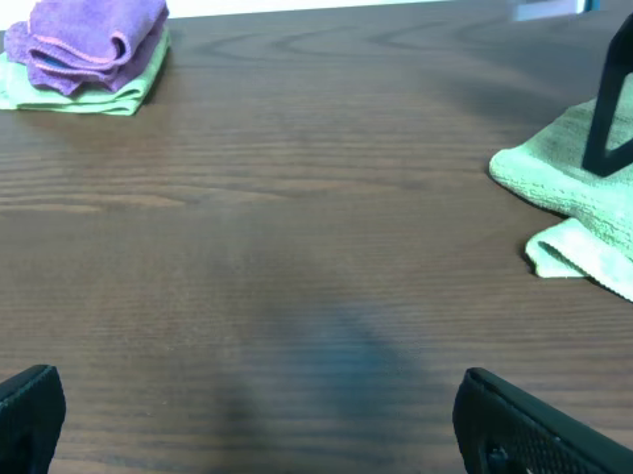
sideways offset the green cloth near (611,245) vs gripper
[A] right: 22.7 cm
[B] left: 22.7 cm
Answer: [A] right: 22.7 cm
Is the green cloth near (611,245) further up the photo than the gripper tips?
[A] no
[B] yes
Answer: [B] yes
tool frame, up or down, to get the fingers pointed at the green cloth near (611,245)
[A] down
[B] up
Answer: [A] down
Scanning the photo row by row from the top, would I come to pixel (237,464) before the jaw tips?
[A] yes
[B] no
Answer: [B] no
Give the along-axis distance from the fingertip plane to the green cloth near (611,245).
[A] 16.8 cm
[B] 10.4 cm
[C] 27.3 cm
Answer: [A] 16.8 cm
